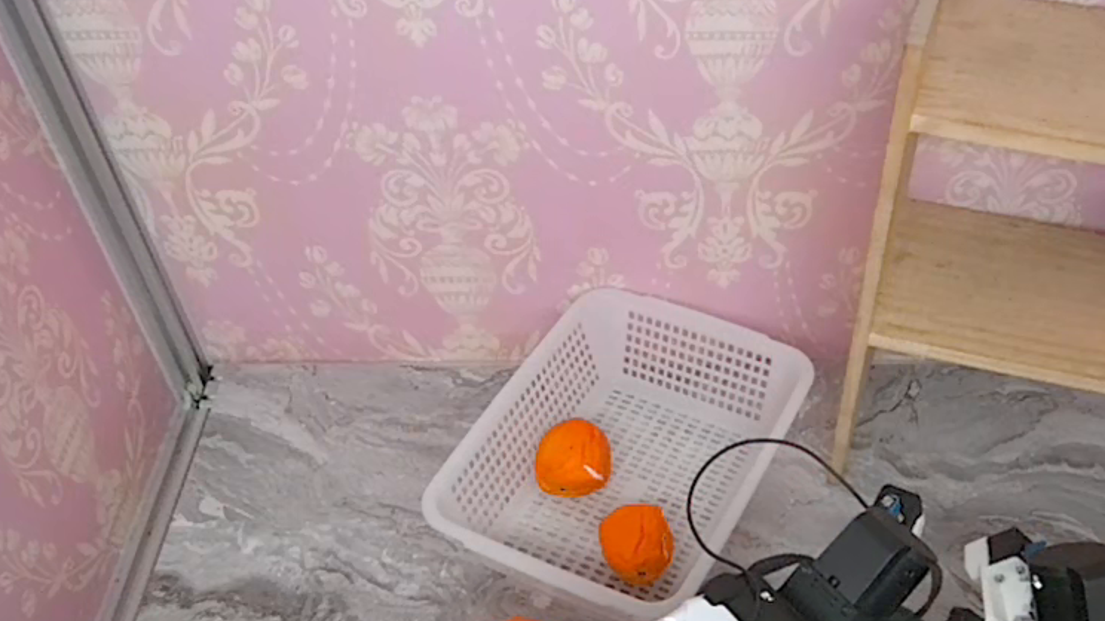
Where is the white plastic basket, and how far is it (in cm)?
(689, 403), 118.6 cm
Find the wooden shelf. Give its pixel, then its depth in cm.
(1041, 299), 99.4 cm
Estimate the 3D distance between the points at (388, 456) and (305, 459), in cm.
8.7
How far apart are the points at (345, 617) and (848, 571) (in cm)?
54.1
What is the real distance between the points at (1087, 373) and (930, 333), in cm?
13.5
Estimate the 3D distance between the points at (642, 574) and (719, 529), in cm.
9.3
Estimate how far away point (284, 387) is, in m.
1.217
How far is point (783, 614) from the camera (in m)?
0.662
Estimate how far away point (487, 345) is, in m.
1.246
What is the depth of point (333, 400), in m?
1.207
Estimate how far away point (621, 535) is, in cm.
100.8
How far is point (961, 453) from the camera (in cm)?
115.4
